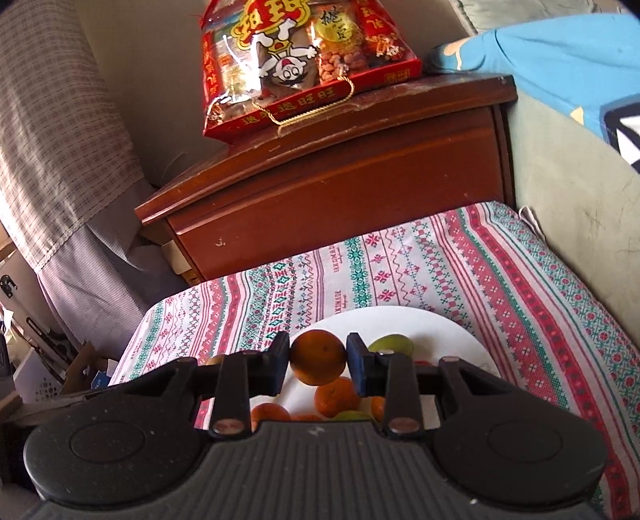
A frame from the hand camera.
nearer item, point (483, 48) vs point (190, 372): point (190, 372)
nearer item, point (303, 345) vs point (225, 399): point (225, 399)
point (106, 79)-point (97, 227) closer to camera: point (97, 227)
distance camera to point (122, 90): 58 centimeters
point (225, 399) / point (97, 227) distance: 58 centimeters
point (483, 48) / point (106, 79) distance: 89 centimeters
